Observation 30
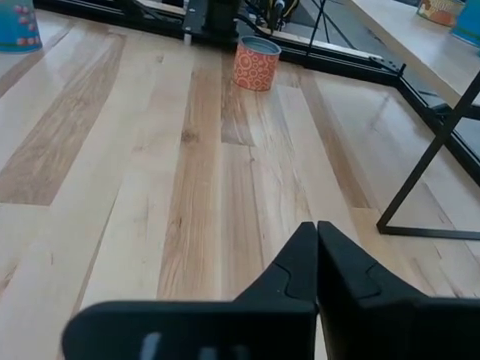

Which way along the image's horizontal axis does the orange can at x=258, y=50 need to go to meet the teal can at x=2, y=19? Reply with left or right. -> left
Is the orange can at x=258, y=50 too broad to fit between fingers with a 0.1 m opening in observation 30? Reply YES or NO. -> NO
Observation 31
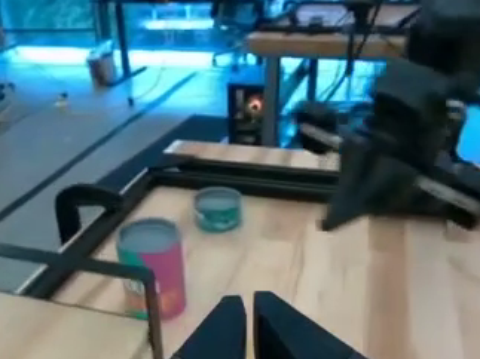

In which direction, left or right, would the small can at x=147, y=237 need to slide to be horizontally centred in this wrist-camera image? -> right
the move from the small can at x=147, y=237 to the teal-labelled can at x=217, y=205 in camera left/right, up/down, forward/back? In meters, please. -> 0.071 right, 0.039 up, 0.159 forward
